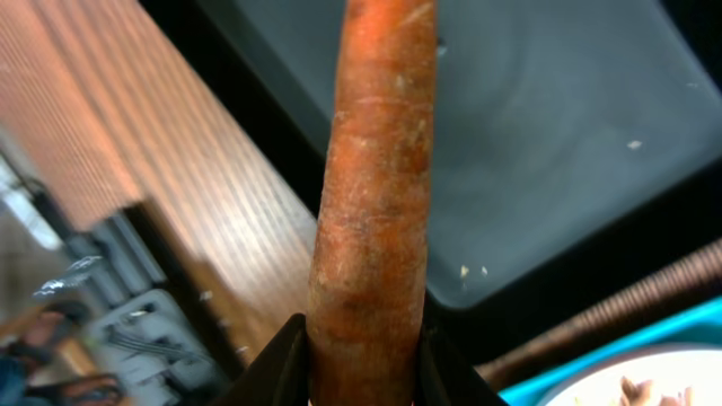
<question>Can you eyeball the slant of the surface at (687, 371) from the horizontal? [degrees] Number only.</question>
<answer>3</answer>
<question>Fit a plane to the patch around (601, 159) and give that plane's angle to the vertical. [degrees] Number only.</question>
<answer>89</answer>
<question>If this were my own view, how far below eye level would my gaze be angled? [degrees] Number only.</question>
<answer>73</answer>
